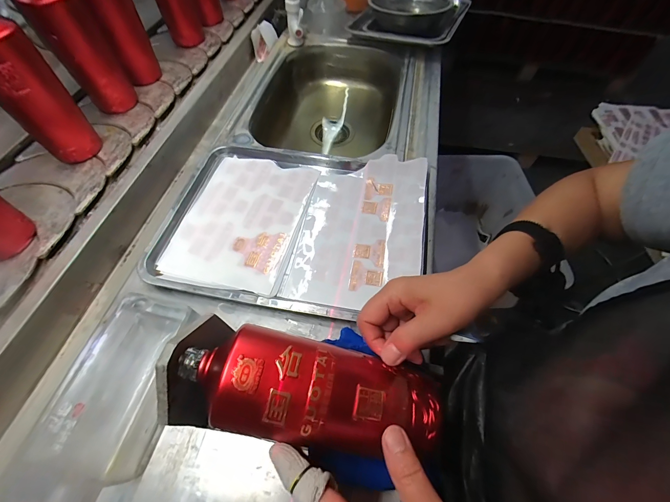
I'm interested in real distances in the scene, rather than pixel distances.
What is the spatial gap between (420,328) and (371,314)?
48 millimetres

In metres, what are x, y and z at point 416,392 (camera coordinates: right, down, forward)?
(0.068, 0.118, 0.247)

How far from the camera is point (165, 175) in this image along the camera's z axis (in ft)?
1.756

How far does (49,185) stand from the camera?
475 mm

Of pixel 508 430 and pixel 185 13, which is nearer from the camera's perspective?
pixel 508 430

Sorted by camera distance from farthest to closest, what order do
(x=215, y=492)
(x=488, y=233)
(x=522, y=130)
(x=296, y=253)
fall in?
(x=522, y=130), (x=488, y=233), (x=296, y=253), (x=215, y=492)

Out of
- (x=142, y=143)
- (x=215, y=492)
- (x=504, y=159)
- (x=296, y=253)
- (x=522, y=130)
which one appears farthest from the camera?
(x=522, y=130)

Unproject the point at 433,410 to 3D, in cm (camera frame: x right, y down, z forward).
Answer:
(8.0, 12.9, 24.0)

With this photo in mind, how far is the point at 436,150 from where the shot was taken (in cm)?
53.6

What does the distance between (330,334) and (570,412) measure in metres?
0.240

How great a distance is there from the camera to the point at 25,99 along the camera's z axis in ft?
1.346

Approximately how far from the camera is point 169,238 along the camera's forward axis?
1.455ft

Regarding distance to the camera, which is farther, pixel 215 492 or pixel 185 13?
pixel 185 13

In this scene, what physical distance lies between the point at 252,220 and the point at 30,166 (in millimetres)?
389

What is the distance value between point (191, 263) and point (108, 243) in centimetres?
13.6

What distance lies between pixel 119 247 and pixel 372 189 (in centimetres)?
41.0

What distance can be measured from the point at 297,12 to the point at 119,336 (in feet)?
2.460

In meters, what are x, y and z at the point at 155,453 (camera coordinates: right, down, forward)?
(-0.191, 0.215, 0.317)

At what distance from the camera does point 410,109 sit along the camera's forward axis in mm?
601

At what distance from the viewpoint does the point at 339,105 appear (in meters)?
0.753

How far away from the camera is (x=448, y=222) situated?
52.07 inches

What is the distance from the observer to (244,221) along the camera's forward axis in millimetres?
465

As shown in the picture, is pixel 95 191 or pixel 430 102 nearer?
pixel 95 191
